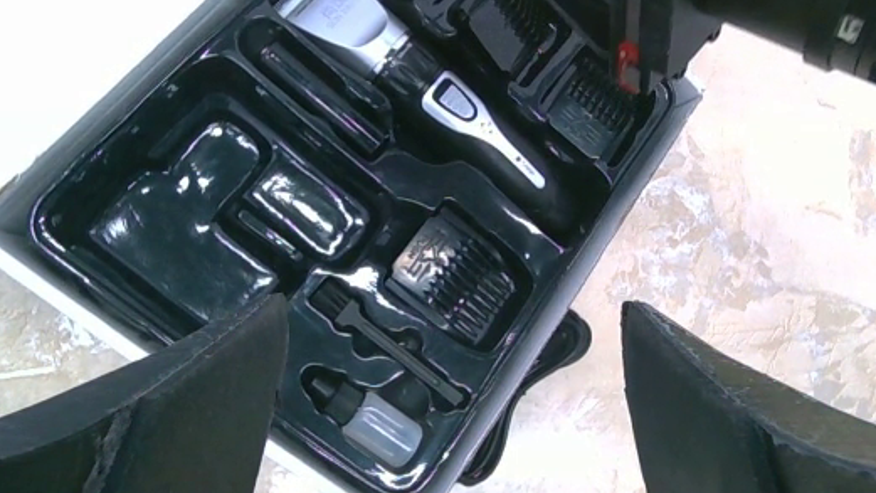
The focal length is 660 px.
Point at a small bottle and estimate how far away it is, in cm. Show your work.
Pixel: (367, 418)
Edge pixels: (311, 381), (415, 453)
Span in the image = √((415 - 311)² + (453 - 381)²) = 126 px
Physical span ≈ 5.5 cm
Depth = focal length · physical span / span in the image = 660 · 5.5 / 126 = 28.8 cm
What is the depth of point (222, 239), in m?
0.301
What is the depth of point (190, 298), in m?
0.295
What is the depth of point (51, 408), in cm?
8.5
